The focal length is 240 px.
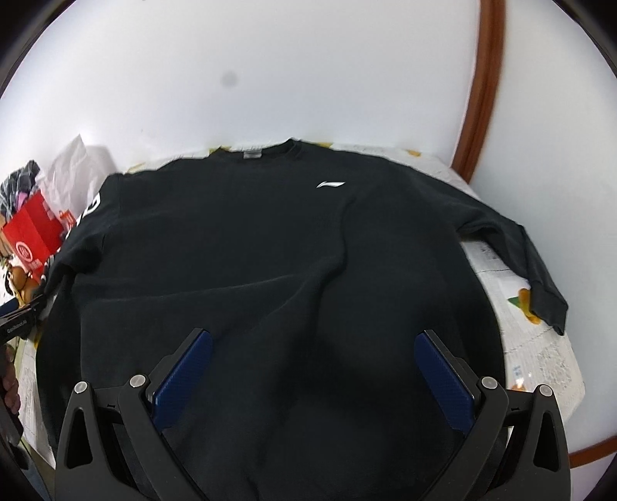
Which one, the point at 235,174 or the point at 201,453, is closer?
the point at 201,453

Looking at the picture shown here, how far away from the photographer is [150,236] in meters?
0.27

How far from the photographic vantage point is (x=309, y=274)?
0.23m

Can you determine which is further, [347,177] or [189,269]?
[347,177]

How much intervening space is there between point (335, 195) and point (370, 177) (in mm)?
92

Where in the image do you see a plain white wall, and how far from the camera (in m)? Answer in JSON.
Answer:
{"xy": [270, 77], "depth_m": 0.395}

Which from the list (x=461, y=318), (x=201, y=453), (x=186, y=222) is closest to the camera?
(x=201, y=453)

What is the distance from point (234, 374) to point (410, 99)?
64.6 cm

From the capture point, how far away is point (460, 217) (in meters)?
0.28

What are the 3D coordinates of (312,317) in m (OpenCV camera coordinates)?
(-0.001, 0.047, 0.201)

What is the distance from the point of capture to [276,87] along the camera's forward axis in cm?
41.5

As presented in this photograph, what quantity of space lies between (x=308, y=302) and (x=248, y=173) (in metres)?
0.29

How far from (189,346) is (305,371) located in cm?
11.0

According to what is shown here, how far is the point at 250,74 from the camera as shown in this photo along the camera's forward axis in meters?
0.38

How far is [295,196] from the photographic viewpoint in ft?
1.13

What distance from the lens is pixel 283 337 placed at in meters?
0.18

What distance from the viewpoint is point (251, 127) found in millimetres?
480

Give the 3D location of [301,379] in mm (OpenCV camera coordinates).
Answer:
(-10, 91, 170)
